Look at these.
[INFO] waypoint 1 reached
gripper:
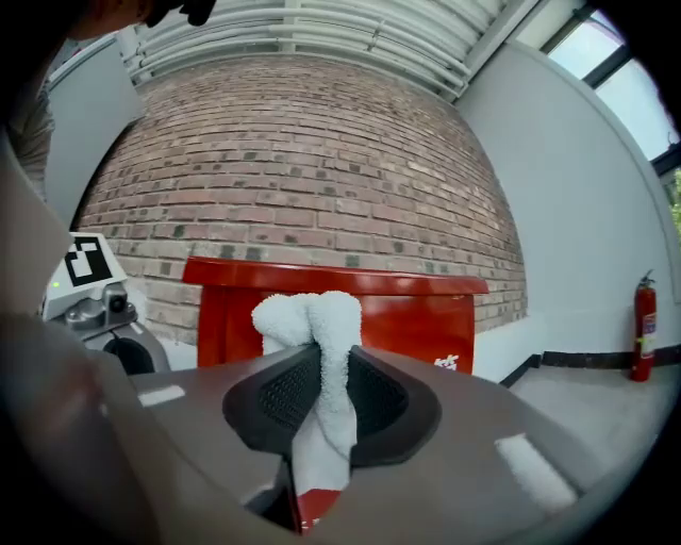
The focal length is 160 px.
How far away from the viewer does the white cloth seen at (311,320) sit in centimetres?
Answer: Around 10.1 cm.
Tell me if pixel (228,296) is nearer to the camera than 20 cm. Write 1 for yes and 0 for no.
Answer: 1
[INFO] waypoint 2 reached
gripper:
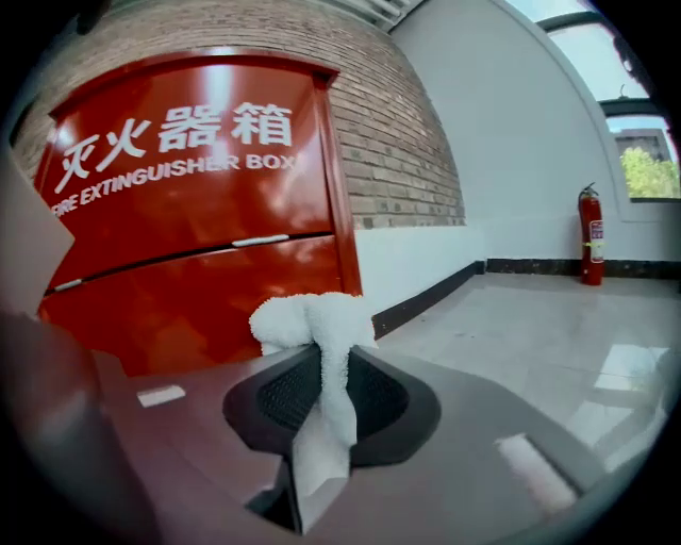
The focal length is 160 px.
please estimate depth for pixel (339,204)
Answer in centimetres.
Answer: Around 13.5 cm.
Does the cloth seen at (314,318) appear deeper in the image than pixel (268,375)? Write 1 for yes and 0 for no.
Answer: 1
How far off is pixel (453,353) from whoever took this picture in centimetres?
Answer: Around 32.1 cm.
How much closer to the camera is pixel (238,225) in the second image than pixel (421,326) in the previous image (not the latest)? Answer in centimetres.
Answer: 5.8 cm.
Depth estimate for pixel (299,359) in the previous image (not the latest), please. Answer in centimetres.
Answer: Around 8.0 cm.
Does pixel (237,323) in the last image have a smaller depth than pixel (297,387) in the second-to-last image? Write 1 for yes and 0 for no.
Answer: 0
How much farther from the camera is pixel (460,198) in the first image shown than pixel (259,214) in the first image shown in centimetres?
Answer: Around 23.1 cm.
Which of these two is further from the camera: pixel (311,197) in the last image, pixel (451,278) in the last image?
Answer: Pixel (451,278) in the last image.
